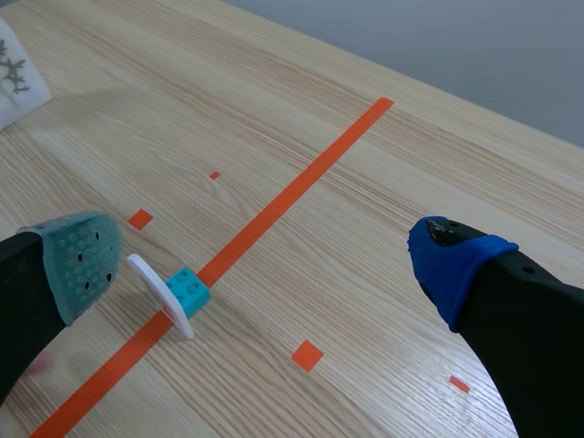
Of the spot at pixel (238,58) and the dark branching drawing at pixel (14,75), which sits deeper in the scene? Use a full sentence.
Looking at the spot at pixel (238,58) and the dark branching drawing at pixel (14,75), the one further back is the spot at pixel (238,58).
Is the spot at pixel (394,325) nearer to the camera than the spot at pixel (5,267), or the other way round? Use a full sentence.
Depth-wise, of the spot at pixel (5,267) and the spot at pixel (394,325), the nearer is the spot at pixel (5,267).
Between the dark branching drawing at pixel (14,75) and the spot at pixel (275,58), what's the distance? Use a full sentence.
The direct distance between the dark branching drawing at pixel (14,75) and the spot at pixel (275,58) works out to 327 millimetres.
